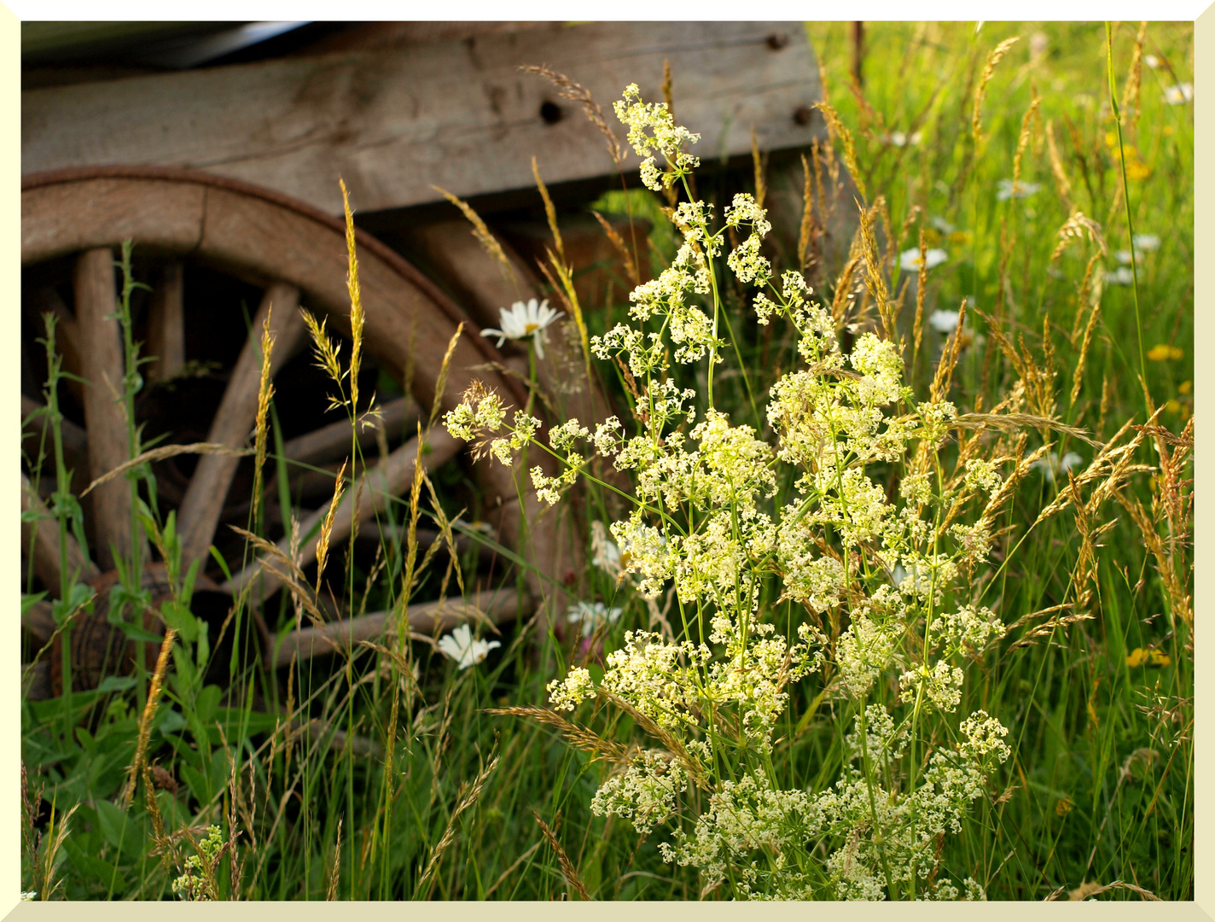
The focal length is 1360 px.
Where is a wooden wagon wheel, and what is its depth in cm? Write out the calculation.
Pixel: (284, 283)
Edge pixels: (22, 247), (550, 521)
Size in pixels = √((550 - 22)² + (521 - 247)²) = 595 px
True size ≈ 50.9 cm
Depth = focal length · true size / size in pixels = 1360 · 50.9 / 595 = 116.3 cm
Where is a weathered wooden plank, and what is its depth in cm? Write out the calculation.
Pixel: (429, 113)
Edge pixels: (22, 143), (811, 83)
Size in pixels = √((811 - 22)² + (143 - 83)²) = 791 px
True size ≈ 71.4 cm
Depth = focal length · true size / size in pixels = 1360 · 71.4 / 791 = 122.8 cm
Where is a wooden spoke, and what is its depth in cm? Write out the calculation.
Pixel: (102, 400)
Edge pixels: (92, 249), (112, 566)
Size in pixels = √((112 - 92)² + (566 - 249)²) = 318 px
True size ≈ 26.8 cm
Depth = focal length · true size / size in pixels = 1360 · 26.8 / 318 = 114.6 cm
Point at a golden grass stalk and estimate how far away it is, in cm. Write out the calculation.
Pixel: (411, 552)
Edge pixels: (401, 655), (421, 426)
Size in pixels = √((421 - 401)² + (655 - 426)²) = 230 px
True size ≈ 14.6 cm
Depth = focal length · true size / size in pixels = 1360 · 14.6 / 230 = 86.3 cm
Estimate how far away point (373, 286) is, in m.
1.187
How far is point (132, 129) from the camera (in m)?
1.155
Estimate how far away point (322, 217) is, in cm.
117.5
